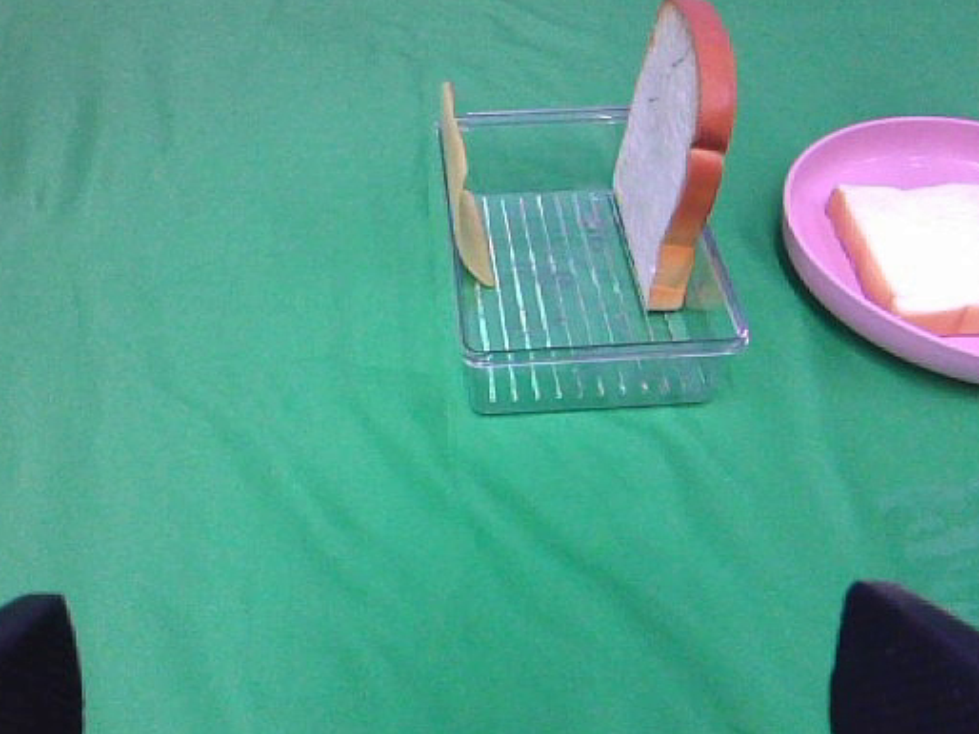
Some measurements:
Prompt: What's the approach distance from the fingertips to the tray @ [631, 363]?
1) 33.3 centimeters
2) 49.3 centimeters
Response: 1) 33.3 centimeters

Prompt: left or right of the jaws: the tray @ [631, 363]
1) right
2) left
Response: 1) right

